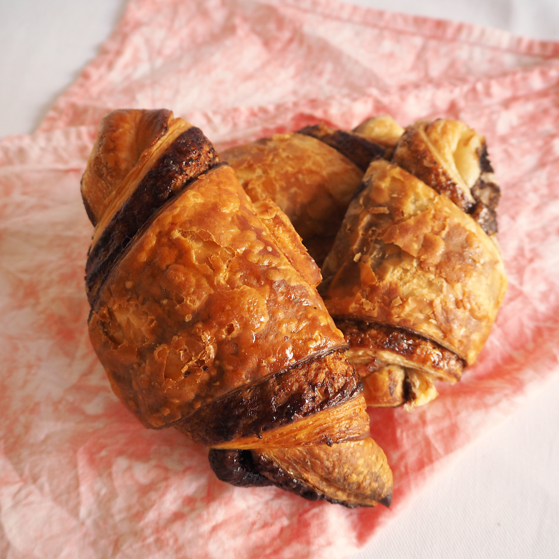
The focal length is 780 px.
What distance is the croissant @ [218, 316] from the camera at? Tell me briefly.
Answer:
21.5 centimetres or so.
